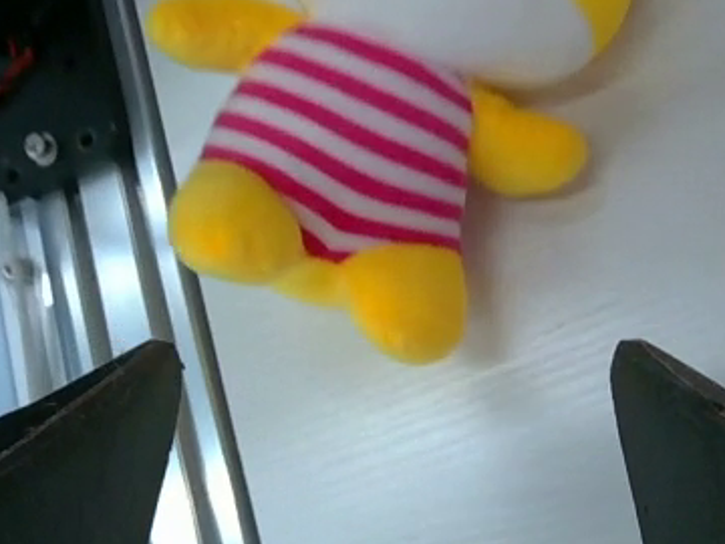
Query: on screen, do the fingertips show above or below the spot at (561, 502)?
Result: above
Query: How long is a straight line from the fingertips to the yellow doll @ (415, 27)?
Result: roughly 0.118 m
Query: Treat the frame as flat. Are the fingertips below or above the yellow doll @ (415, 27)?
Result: below
